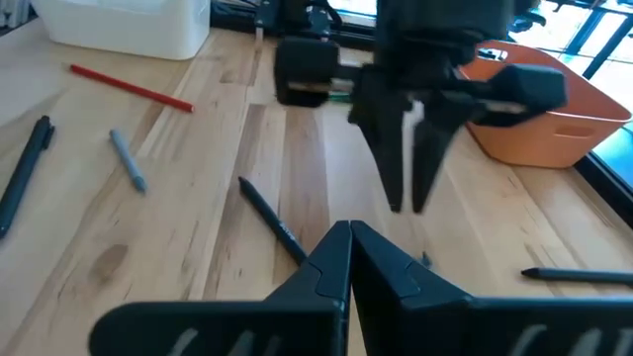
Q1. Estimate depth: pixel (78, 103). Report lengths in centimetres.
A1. 32.6 centimetres

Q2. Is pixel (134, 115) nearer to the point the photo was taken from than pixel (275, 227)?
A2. No

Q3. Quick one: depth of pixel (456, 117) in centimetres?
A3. 21.9 centimetres

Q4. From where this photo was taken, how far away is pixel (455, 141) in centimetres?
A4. 39.4 centimetres

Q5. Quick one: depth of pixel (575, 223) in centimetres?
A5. 32.0 centimetres

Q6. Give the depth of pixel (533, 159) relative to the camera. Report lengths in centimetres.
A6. 36.7 centimetres

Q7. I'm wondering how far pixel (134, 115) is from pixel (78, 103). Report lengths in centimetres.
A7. 5.8 centimetres

